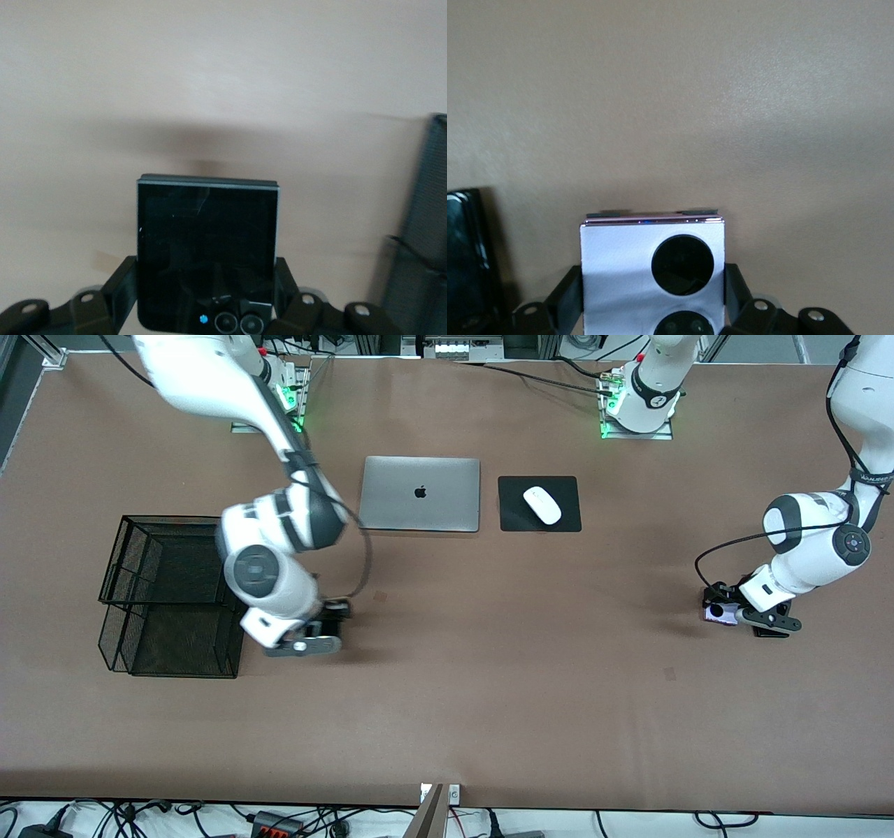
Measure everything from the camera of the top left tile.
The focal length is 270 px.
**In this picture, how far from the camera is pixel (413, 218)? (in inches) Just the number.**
10.9

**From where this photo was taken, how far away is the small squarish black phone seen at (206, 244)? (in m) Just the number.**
0.136

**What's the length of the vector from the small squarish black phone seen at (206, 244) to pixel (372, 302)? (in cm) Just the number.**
27.8

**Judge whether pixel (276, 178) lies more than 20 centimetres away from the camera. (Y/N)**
Y.

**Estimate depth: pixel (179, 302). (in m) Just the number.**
0.139

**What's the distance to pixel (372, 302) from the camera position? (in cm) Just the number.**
31.1

